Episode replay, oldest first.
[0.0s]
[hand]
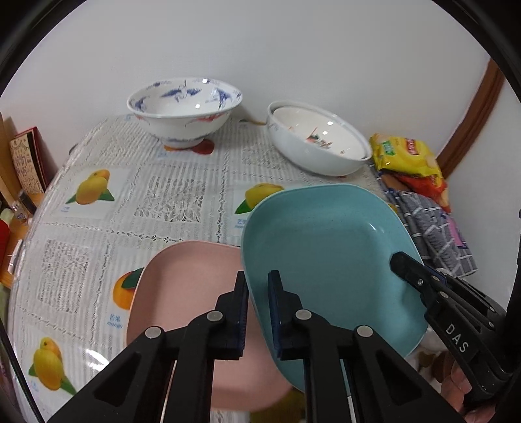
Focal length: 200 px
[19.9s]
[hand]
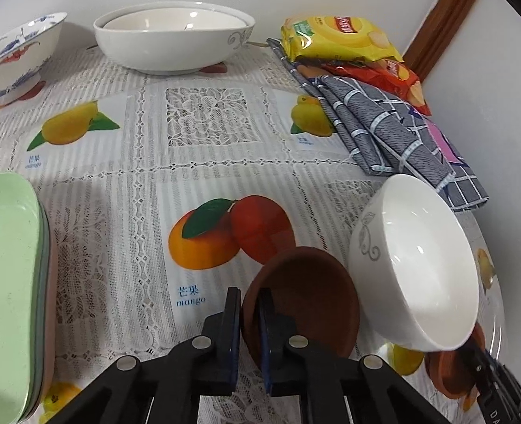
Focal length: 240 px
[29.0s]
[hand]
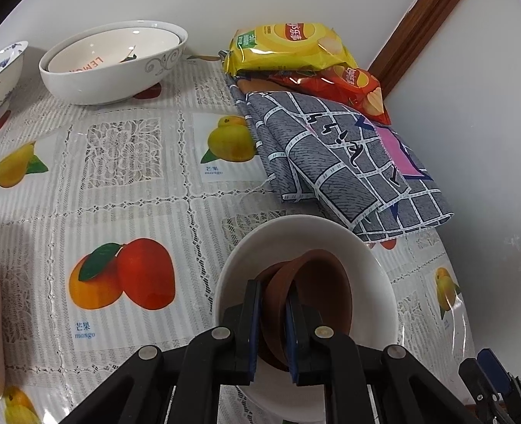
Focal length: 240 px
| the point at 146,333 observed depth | 130 millimetres. |
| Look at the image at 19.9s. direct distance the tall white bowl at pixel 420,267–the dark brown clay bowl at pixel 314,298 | 113 millimetres. |
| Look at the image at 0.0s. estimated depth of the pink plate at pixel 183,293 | 168 millimetres. |
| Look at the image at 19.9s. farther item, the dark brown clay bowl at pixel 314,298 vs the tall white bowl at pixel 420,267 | The tall white bowl. |
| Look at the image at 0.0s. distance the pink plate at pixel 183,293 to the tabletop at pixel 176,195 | 122 millimetres. |
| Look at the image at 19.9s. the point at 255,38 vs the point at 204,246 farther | The point at 255,38. |
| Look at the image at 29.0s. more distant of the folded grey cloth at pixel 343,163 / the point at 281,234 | The folded grey cloth at pixel 343,163. |
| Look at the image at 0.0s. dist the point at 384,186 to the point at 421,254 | 171 millimetres. |
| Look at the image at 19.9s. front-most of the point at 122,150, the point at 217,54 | The point at 122,150. |
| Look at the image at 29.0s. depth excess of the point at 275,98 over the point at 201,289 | 74 millimetres. |
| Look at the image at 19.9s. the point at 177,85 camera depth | 218 millimetres. |
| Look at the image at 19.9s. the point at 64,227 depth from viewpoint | 121 millimetres. |
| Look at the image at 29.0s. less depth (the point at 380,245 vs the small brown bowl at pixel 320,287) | The small brown bowl at pixel 320,287. |
